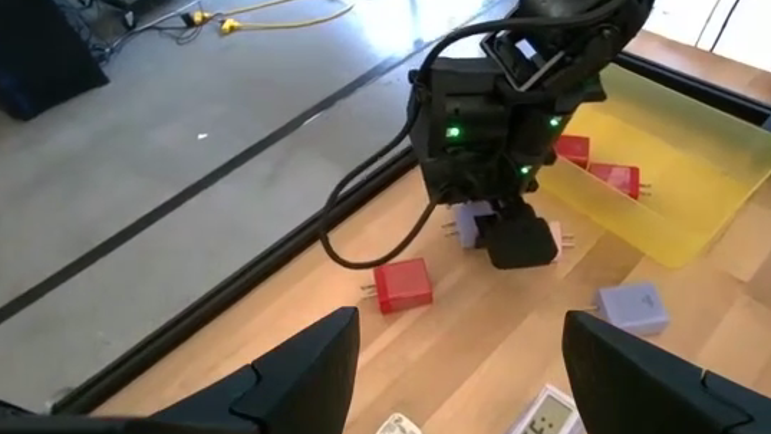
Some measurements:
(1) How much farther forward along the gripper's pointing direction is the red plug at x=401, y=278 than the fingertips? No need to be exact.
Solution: 0.34 m
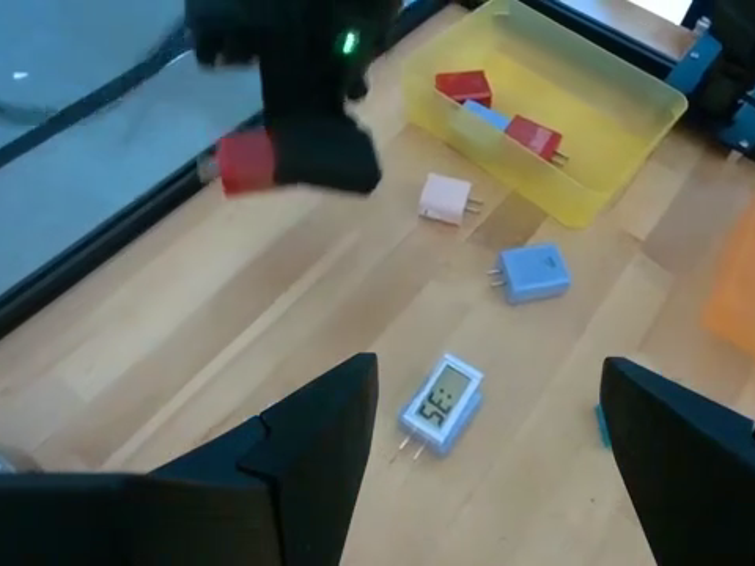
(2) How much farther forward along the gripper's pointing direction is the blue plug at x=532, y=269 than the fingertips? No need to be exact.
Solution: 0.34 m
